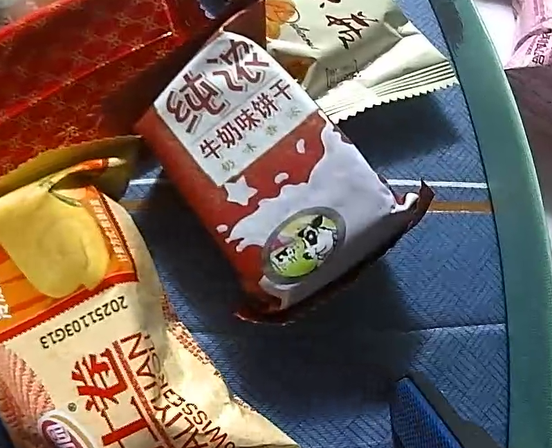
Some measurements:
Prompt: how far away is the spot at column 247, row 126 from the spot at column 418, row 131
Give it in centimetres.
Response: 6.6 cm

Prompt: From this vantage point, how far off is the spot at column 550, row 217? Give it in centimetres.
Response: 13.0 cm

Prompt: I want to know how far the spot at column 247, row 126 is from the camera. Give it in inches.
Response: 3.9 in

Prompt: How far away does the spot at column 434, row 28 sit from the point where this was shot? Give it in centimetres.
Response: 15.0 cm

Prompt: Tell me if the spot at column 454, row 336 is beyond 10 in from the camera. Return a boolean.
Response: false

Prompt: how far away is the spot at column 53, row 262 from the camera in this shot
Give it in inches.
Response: 3.2 in

